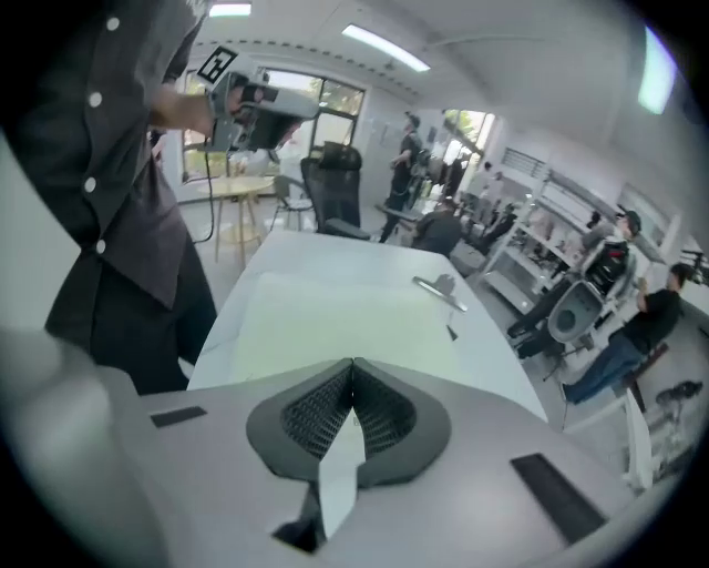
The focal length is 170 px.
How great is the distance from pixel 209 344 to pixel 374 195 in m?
4.109

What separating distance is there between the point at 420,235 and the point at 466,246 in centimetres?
91.3

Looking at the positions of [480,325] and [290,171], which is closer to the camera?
[480,325]

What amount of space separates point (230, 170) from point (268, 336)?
3.930 m

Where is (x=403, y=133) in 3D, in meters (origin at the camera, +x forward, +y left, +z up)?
(2.799, -1.024, 3.081)

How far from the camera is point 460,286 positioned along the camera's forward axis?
1.692 ft

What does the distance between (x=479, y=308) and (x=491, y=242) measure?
7.927 feet

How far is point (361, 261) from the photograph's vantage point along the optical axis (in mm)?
493

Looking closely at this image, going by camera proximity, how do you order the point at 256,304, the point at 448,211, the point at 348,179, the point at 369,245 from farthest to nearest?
the point at 448,211 > the point at 348,179 > the point at 369,245 > the point at 256,304

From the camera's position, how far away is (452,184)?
4047mm

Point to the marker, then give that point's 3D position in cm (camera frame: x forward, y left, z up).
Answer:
(452, 332), at (35.2, -22.8, -12.2)

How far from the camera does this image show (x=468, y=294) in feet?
1.616

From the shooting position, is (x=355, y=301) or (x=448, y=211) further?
(x=448, y=211)

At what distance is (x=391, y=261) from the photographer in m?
0.533

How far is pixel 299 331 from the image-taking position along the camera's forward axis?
279 millimetres

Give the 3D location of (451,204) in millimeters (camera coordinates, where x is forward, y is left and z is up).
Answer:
(1521, -1001, 783)

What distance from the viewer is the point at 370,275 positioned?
17.66 inches

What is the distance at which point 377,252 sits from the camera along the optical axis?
558 millimetres
